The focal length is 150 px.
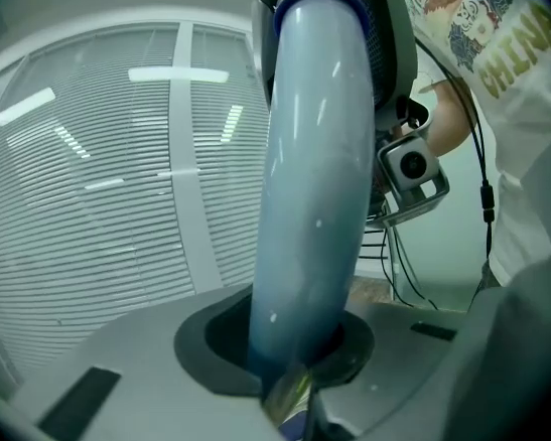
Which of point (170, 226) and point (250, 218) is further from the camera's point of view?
point (250, 218)

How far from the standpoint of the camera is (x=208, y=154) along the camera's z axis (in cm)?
48.3

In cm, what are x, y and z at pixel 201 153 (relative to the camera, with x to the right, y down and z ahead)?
(-26.1, -23.6, 47.1)

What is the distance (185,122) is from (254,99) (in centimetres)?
37.4

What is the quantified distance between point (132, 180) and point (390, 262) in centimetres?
180.7

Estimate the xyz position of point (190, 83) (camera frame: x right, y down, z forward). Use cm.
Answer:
(-36.3, -59.5, 44.8)

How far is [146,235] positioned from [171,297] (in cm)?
20.7

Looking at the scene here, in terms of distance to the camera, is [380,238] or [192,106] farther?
[380,238]

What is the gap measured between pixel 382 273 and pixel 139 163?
230.3 cm

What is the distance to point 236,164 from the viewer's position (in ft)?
1.759

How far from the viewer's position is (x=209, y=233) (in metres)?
0.467

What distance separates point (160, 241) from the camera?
38.8cm

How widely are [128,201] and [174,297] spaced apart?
32.9 cm

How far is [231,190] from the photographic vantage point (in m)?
0.519

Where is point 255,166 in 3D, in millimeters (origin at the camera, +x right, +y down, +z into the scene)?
(-79, -215, 578)

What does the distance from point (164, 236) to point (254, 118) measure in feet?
1.994

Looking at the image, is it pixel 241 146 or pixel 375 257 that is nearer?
pixel 241 146

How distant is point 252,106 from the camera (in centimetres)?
59.9

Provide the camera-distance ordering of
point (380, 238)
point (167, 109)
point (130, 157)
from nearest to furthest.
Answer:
point (130, 157) < point (167, 109) < point (380, 238)

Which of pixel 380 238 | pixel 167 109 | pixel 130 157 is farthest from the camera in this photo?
pixel 380 238

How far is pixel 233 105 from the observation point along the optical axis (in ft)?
1.798

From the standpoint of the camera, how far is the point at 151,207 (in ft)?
1.249

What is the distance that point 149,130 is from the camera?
0.376 meters
